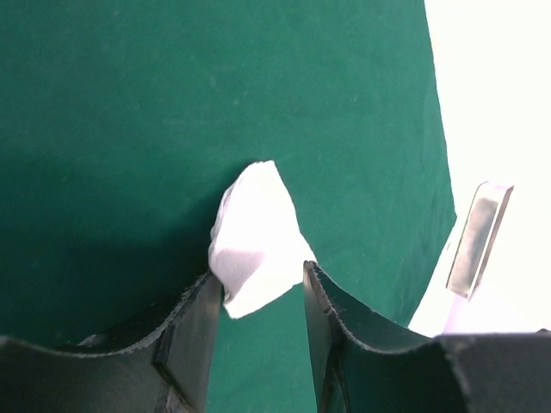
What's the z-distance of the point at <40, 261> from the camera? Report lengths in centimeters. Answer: Looks like 9 centimeters.
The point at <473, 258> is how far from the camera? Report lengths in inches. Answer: It's roughly 25 inches from the lens.
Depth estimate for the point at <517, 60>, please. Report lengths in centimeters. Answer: 55 centimeters or so.
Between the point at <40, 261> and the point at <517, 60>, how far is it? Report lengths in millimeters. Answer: 703 millimeters
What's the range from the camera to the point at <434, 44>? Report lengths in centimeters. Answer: Depth: 27 centimeters.
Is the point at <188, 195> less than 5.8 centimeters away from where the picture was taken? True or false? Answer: False.
